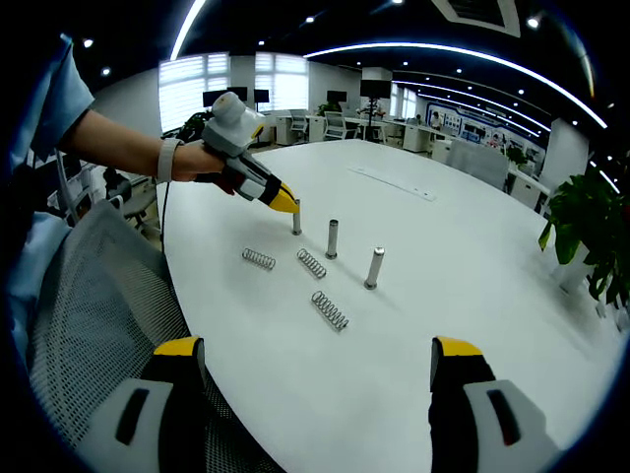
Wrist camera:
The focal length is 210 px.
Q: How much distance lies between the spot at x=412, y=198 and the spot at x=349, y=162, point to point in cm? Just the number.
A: 33.6
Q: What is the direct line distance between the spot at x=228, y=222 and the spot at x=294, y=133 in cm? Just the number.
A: 454.1
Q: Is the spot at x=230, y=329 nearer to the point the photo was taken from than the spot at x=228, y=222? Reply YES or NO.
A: YES
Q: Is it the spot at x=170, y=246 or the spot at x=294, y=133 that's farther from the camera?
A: spot at x=294, y=133
